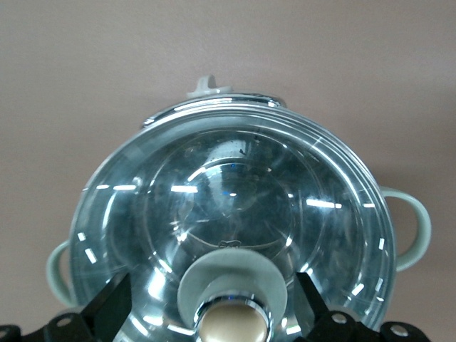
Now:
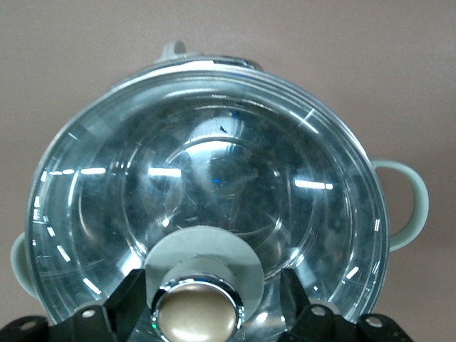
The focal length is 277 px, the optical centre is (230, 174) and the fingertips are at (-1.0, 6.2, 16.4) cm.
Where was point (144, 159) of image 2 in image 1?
[168, 176]
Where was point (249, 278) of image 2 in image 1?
[274, 291]
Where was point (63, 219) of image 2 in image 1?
[101, 232]
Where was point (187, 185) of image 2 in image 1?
[205, 202]
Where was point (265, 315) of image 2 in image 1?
[285, 321]
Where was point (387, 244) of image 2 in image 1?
[395, 266]
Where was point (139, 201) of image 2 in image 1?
[161, 213]
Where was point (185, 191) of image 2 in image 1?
[203, 207]
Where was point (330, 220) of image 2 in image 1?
[337, 238]
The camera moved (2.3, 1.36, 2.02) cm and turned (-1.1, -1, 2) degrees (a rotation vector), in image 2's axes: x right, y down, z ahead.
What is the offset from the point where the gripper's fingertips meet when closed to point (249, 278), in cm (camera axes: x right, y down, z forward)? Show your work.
Same point in image 1: (274, 291)
Lens distortion: small
Without the rotation = (274, 291) rotated by (1.1, 1, -2) degrees = (283, 283)
Disparity in x = 283 − 249 = 34 px
Pixels from centre = 283 − 230 = 53 px
Depth = (focal length × move right − pixels from centre × move ahead) ÷ disparity = (277 × 2.3 − 53 × 2.02) ÷ 34 = (637.1 − 107.06) ÷ 34 = 530.04 ÷ 34 = 15.6 cm
Right of the camera = (x − centre x) × depth ÷ focal length = (249 − 230) × 15.6 ÷ 277 = 1.1 cm
Down from the camera = (y − centre y) × depth ÷ focal length = (278 − 174) × 15.6 ÷ 277 = 5.9 cm
From the fingertips = (right, down, depth) − fingertips = (1.1, 5.9, 15.6) − (-1.0, 6.2, 16.4) = (2.1, -0.3, -0.8) cm
Would closing now pinch that exact spot? maybe
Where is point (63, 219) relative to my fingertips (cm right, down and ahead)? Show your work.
Same point in image 1: (101, 232)
Lens distortion: small
Without the rotation = (101, 232) rotated by (1.1, 1, -2) degrees = (109, 230)
Disparity in x = 109 − 63 = 46 px
Pixels from centre = 109 − 230 = -121 px
Depth = (focal length × move right − pixels from centre × move ahead) ÷ disparity = (277 × 2.3 − (-121) × 2.02) ÷ 46 = (637.1 − (-244.42)) ÷ 46 = 881.52 ÷ 46 = 19.2 cm
Right of the camera = (x − centre x) × depth ÷ focal length = (63 − 230) × 19.2 ÷ 277 = -11.6 cm
Down from the camera = (y − centre y) × depth ÷ focal length = (219 − 174) × 19.2 ÷ 277 = 3.1 cm
From the fingertips = (right, down, depth) − fingertips = (-11.6, 3.1, 19.2) − (-1.0, 6.2, 16.4) = (-10.6, -3.1, 2.8) cm
Would closing now pinch that exact spot? no
